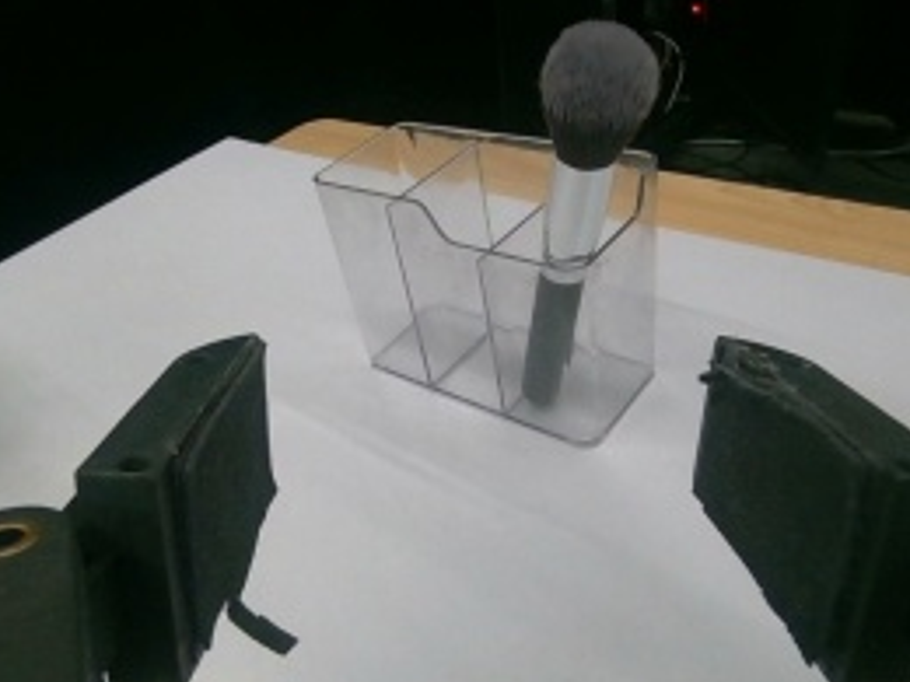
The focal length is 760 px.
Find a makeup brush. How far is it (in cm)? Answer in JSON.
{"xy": [600, 71], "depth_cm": 19.7}
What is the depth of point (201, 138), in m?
1.323
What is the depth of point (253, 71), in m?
1.375
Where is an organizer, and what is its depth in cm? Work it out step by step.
Pixel: (435, 190)
Endpoints: (468, 400), (502, 137)
Apparent span = √((502 - 468)² + (400 - 137)²) = 265 px
Physical span ≈ 11.2 cm
Depth = focal length · physical span / apparent span = 760 · 11.2 / 265 = 32.1 cm
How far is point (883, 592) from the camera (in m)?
0.072
